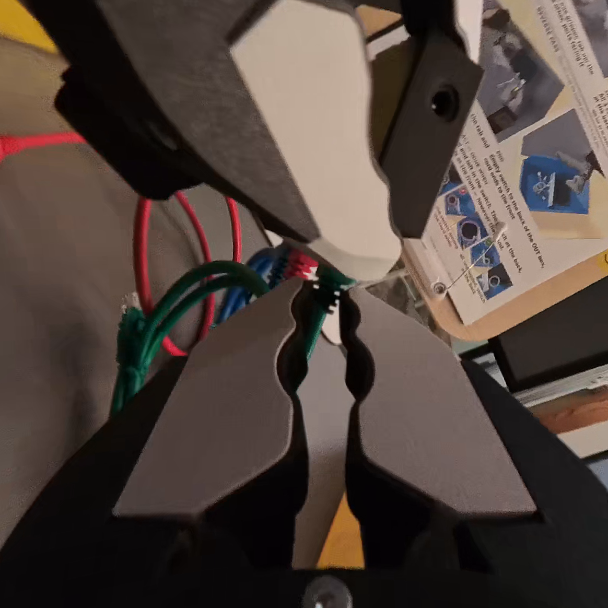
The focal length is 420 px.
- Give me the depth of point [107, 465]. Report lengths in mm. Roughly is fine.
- 74 mm
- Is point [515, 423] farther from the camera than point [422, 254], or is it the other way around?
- point [422, 254]
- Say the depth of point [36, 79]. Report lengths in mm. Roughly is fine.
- 290 mm
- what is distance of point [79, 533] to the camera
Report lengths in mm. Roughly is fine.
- 63 mm
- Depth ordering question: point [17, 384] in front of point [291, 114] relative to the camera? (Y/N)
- N
